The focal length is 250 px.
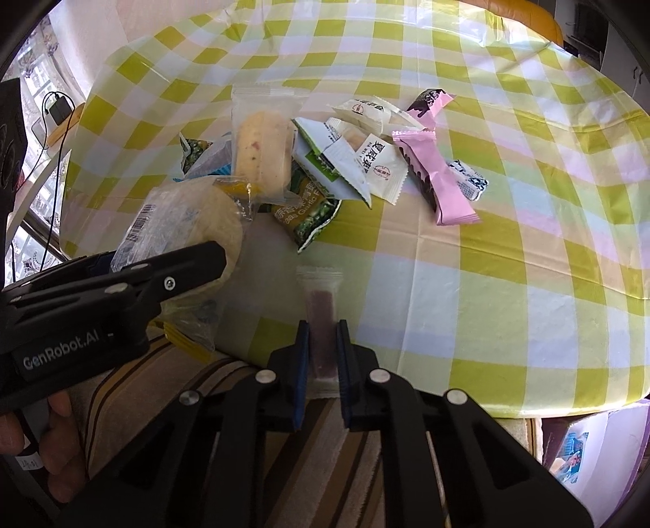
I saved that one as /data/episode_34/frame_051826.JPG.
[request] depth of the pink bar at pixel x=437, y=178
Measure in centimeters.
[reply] That's 14.9 cm.
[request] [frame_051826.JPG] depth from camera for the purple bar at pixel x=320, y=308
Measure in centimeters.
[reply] Approximately 12.7 cm.
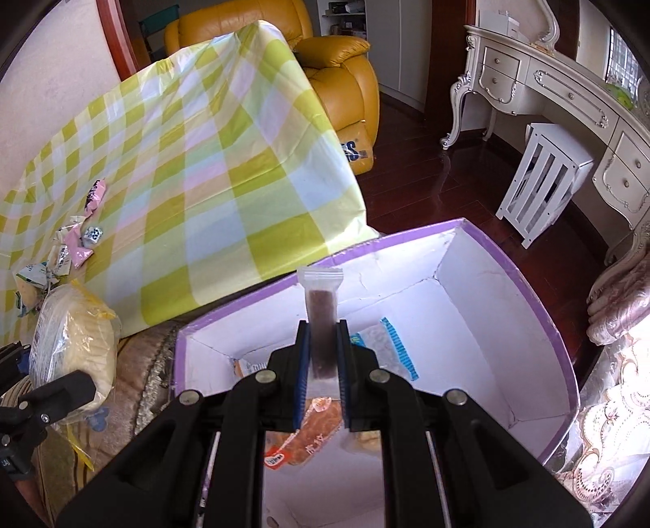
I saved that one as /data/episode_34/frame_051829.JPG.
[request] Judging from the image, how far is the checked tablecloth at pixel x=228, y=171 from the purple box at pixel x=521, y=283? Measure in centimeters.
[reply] Around 33.1 cm, point to point.
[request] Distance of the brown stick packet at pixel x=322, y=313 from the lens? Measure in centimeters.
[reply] Its depth is about 12.0 cm.
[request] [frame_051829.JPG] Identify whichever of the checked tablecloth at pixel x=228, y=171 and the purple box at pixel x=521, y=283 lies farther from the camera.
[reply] I think the checked tablecloth.
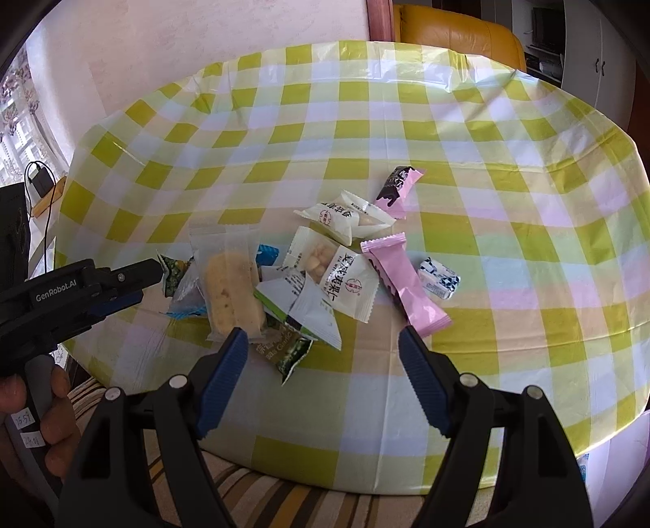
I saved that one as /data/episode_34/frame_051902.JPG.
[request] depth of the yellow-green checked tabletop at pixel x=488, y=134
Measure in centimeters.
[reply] I'd say 30.0 cm.
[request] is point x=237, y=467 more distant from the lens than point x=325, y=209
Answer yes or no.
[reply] no
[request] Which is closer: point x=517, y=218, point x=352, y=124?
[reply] Point x=517, y=218 is nearer.
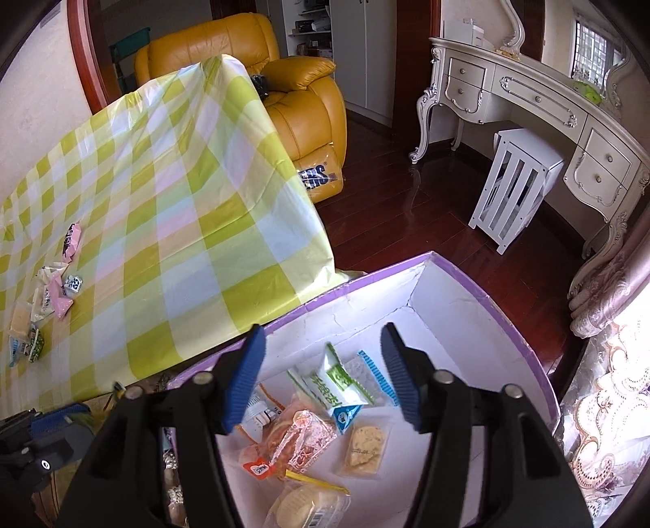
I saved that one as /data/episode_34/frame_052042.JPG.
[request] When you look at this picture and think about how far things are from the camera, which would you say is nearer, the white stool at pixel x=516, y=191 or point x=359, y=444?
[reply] Point x=359, y=444 is nearer.
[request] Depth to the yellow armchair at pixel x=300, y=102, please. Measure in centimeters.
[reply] The camera is 84.9 cm from the yellow armchair at pixel x=300, y=102.
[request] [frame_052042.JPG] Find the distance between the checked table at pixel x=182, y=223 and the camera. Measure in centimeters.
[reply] The camera is 25.8 cm from the checked table at pixel x=182, y=223.
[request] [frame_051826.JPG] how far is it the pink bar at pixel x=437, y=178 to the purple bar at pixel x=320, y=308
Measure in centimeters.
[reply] The distance is about 11.4 cm.
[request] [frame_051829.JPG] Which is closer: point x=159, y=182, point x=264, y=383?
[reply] Point x=264, y=383 is the nearer one.
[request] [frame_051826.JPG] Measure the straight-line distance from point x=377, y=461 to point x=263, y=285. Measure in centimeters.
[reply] Estimated: 11.7 cm.
